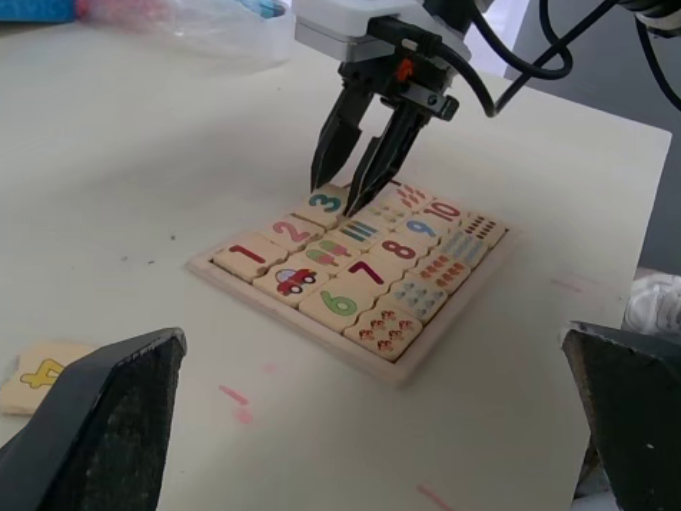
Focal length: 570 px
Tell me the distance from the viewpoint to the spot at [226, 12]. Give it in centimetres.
approximately 62.8 centimetres
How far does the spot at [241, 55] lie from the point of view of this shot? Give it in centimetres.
approximately 62.7 centimetres
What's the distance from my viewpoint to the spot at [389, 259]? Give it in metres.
approximately 0.334 metres
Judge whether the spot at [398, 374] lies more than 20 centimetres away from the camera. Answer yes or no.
yes
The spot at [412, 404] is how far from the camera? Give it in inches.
approximately 9.6 inches
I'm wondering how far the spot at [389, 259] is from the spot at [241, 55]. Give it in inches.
approximately 15.5 inches
